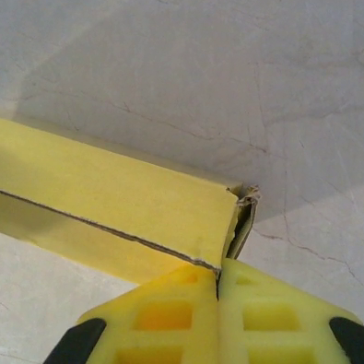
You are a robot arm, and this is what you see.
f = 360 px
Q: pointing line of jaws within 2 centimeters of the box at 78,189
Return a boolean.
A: False
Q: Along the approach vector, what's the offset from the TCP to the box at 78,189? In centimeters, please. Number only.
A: 1.6
